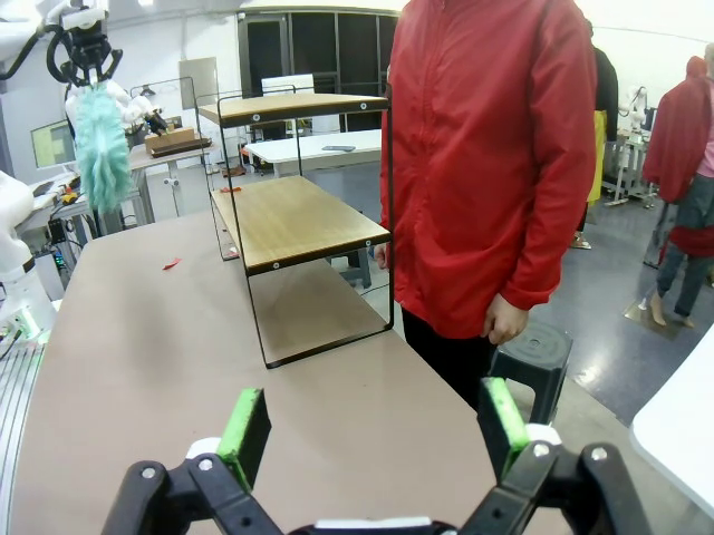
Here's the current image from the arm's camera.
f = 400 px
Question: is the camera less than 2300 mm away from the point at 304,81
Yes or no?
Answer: No.

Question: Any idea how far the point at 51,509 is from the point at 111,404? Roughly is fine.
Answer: 189 mm.

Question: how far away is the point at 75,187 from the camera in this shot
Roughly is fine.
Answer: 2222 mm.

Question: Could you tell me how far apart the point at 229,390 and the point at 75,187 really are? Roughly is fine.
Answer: 2568 mm.

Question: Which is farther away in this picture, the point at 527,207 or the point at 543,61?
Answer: The point at 527,207.

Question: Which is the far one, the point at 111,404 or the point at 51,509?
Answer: The point at 111,404.

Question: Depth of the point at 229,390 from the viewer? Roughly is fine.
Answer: 510 mm.

